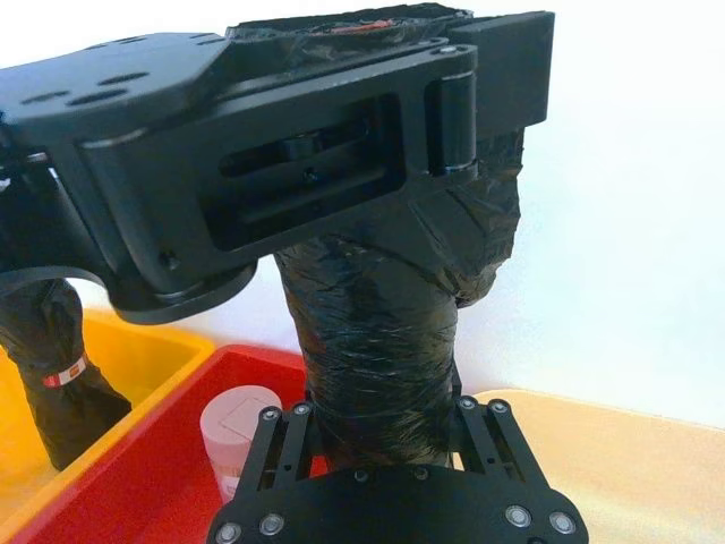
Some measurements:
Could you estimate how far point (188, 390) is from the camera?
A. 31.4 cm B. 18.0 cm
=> A.
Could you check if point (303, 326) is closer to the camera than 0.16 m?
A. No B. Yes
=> B.
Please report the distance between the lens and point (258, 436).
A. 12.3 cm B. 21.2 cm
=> A.
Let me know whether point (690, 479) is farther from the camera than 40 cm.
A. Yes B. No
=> B.
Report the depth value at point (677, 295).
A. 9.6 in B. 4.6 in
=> A.
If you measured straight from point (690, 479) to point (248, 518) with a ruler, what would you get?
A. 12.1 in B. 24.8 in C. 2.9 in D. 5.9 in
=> A.
